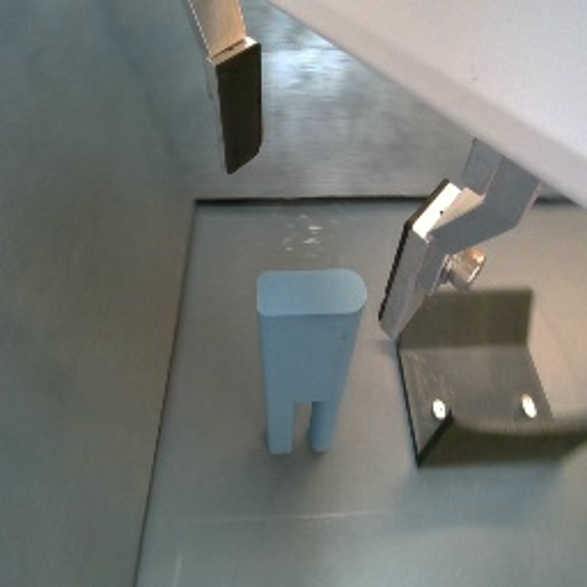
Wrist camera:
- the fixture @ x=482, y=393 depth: 304 millimetres
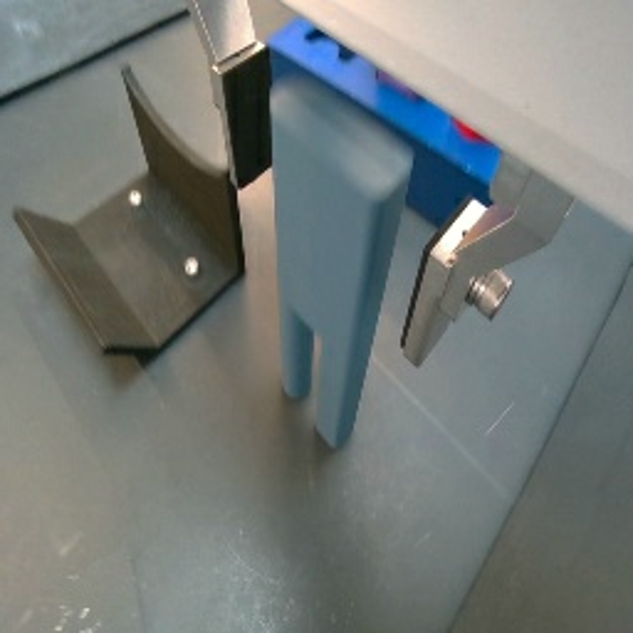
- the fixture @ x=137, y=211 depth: 307 millimetres
